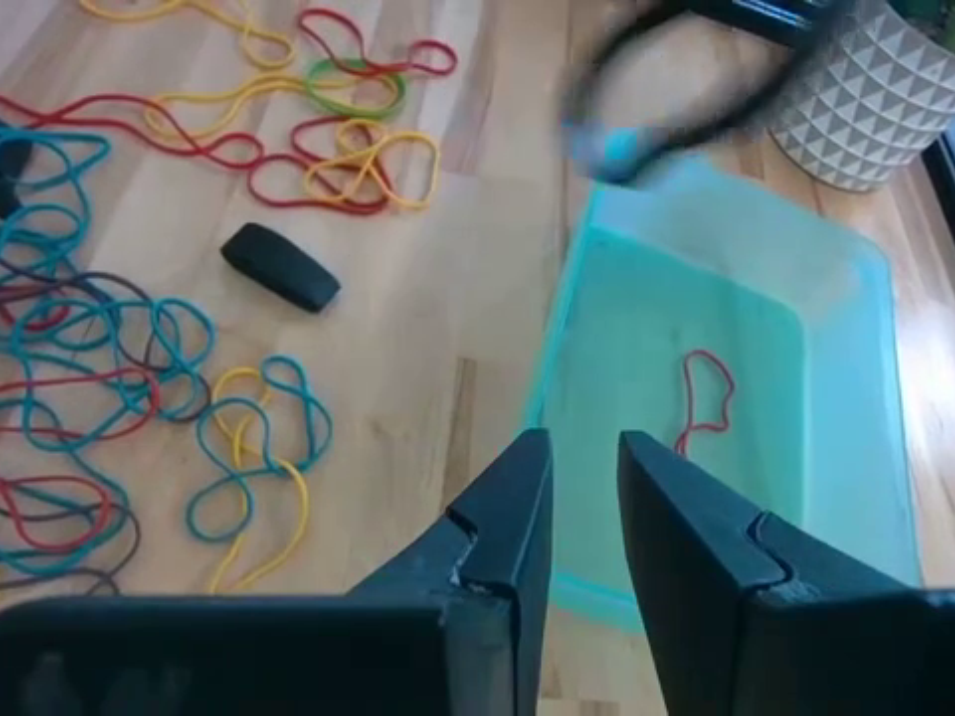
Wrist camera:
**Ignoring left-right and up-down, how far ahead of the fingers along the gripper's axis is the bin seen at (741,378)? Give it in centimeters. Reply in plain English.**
The forward distance from the fingertips along the gripper's axis to the bin seen at (741,378) is 26.5 cm.

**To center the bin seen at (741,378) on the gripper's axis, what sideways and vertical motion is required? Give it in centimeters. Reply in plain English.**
The sideways and vertical offset from the gripper's axis to the bin seen at (741,378) is 11.1 cm right and 9.6 cm down.

